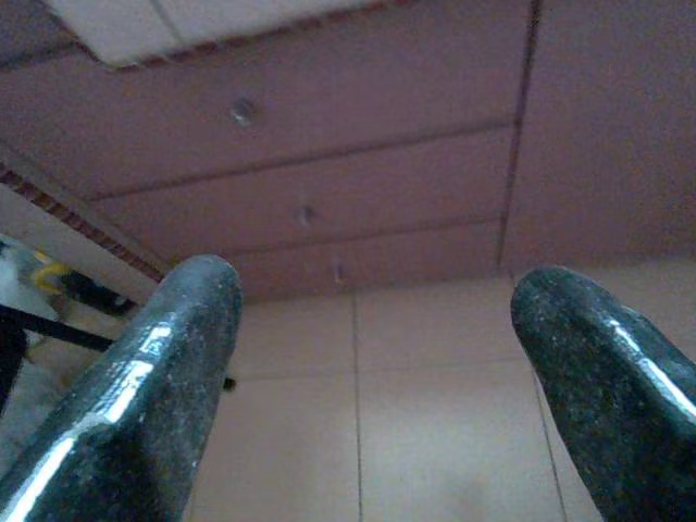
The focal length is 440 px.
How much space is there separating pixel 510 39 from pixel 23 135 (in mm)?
440

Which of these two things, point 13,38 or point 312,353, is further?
point 312,353

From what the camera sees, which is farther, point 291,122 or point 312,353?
point 312,353

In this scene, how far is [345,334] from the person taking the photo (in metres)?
0.84

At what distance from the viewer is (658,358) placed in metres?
0.06

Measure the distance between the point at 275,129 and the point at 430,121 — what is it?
144 mm

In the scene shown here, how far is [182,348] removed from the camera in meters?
0.07

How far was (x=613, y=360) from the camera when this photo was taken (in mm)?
67

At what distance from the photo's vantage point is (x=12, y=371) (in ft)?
1.54

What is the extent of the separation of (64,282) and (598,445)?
90.8cm

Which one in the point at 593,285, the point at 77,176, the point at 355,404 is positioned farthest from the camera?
the point at 355,404

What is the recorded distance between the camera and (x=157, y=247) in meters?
0.62

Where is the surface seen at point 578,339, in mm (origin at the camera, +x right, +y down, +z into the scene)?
(39, 14, 76)

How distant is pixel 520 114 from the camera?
40.2cm

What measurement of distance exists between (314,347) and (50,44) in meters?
0.64

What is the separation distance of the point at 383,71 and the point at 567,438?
1.084 feet

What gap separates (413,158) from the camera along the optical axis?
454 mm

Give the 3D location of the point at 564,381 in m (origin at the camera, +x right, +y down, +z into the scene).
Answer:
(0.038, 0.022, 0.079)

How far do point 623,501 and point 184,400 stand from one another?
0.07 meters

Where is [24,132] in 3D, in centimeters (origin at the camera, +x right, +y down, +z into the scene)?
(-30.5, -11.8, 40.4)

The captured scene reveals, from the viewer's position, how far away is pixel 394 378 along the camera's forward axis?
30.64 inches

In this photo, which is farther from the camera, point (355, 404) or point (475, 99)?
point (355, 404)

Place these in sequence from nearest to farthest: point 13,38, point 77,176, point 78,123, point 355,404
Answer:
point 13,38
point 78,123
point 77,176
point 355,404
